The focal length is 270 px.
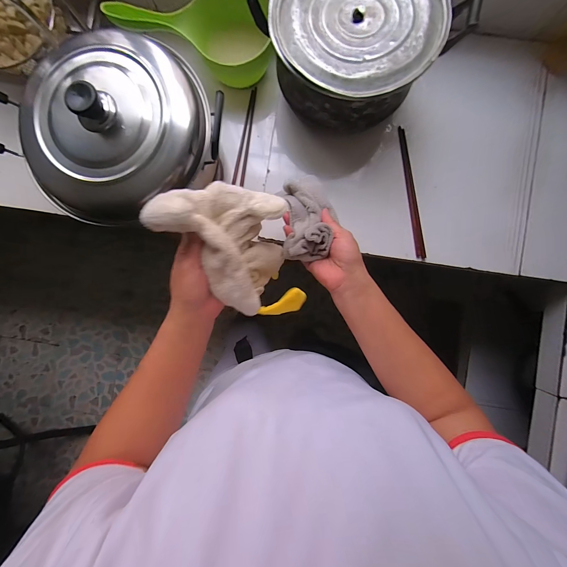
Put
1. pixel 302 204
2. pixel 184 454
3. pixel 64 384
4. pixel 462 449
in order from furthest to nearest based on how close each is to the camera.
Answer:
pixel 64 384 → pixel 302 204 → pixel 462 449 → pixel 184 454

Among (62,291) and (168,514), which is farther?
(62,291)

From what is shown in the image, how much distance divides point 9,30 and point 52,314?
4.175 ft

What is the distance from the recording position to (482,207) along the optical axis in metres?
0.585

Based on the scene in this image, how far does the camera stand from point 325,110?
429 millimetres

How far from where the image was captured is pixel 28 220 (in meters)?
1.435

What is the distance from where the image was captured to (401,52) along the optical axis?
1.223 ft

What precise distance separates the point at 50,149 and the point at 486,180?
78.1 centimetres

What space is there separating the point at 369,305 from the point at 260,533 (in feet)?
0.797

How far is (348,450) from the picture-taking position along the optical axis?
209 mm

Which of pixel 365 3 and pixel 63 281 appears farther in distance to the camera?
pixel 63 281

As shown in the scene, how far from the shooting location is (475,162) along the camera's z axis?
0.597 m

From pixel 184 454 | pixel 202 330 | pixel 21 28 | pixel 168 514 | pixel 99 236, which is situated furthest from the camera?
pixel 99 236

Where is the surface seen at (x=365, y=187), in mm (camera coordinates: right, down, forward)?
(180, -211, 596)

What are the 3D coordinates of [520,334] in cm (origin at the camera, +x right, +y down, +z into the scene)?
(67.1, 14.4, 77.0)

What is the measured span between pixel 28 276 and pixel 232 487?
1.832m

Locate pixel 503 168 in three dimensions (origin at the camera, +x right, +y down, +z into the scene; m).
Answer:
(0.438, -0.229, 0.541)

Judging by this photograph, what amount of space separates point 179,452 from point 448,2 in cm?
62.6

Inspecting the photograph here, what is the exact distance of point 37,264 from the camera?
1.445 m

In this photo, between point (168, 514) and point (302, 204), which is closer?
point (168, 514)

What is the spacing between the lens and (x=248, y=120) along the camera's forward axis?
565 mm

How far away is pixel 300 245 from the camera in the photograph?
351 mm

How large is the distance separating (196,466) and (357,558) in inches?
4.29
